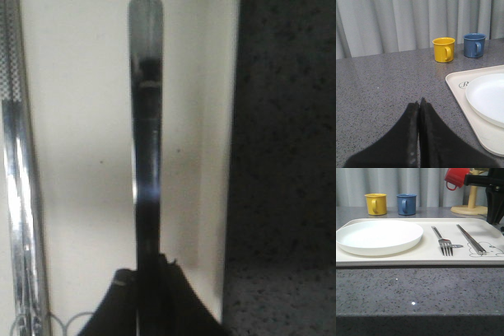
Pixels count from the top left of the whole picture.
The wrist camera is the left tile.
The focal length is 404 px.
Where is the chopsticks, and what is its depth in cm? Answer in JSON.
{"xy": [17, 207], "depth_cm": 15.9}
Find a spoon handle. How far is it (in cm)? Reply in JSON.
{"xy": [147, 157], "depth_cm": 9.3}
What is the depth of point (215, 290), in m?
0.157
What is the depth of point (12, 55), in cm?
14.4
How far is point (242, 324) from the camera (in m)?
0.162
